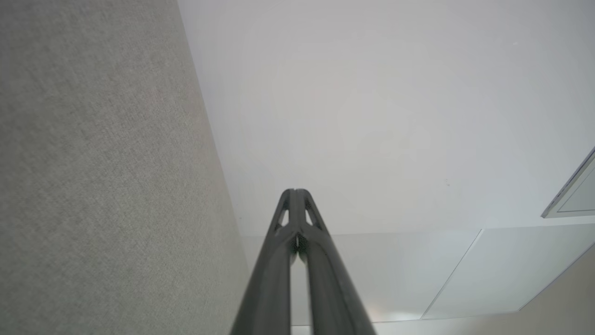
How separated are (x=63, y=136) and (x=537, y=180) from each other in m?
0.998

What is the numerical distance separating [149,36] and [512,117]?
0.723 m

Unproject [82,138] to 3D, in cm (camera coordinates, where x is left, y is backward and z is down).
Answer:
(14.9, -15.3, -1.5)

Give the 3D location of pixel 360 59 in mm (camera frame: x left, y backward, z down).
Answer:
(-138, -491, -219)

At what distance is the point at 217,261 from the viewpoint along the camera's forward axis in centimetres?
39.7

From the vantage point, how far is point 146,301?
0.211 m

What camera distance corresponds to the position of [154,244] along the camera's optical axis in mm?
226

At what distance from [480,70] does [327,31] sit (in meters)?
0.333

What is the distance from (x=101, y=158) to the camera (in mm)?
168

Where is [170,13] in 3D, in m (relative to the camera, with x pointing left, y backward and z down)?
(0.161, -0.285, -0.189)

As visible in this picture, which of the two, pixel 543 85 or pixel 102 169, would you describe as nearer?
pixel 102 169

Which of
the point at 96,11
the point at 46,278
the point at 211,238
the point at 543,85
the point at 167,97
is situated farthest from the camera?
the point at 543,85

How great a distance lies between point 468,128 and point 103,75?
27.02 inches

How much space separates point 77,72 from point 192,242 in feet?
0.761

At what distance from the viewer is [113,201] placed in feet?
0.584

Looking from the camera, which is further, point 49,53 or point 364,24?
point 364,24

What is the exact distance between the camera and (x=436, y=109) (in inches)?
21.03

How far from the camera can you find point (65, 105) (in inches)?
5.59

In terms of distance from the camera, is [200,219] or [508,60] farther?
[508,60]

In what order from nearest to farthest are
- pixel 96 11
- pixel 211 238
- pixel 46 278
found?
pixel 46 278 < pixel 96 11 < pixel 211 238

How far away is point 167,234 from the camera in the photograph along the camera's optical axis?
0.248 meters

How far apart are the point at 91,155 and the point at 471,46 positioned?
24.14 inches

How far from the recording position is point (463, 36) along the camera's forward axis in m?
0.435
